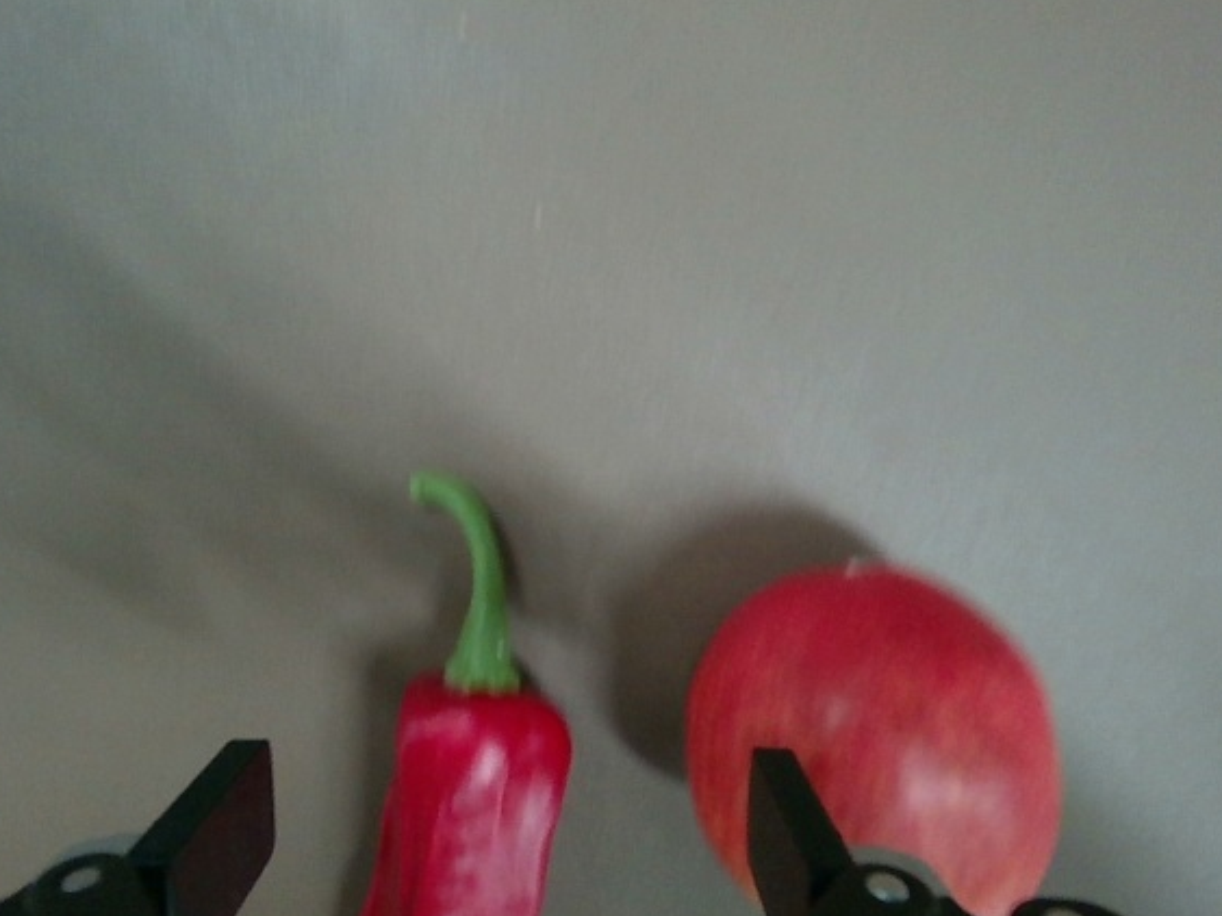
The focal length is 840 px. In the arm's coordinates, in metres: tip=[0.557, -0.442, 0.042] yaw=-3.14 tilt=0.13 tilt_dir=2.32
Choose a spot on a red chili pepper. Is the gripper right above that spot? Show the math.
Red chili pepper: pixel (482, 747)
Going straight down, the gripper lands at: (509, 745)
Gap right in the image: about -0.006 m
Gap up in the image: about 0.000 m
Image right, in the arm's axes = (cos(yaw), sin(yaw)) = (cos(-3.14), sin(-3.14)) = (-1.000, -0.002)
Image up, in the arm's axes = (-sin(yaw), cos(yaw)) = (0.002, -1.000)
Move = gap right * image right + gap up * image up = -0.006 * (-1.000, -0.002) + 0.000 * (0.002, -1.000) = (0.006, 0.000) m
Goal = tip + move = (0.557, -0.442) + (0.006, 0.000) = (0.563, -0.442) m
Length of the move = sqrt(0.006^2 + 0.000^2) = 0.006 m
Lined up (within 0.02 m)? 0.006 < 0.02, so yes
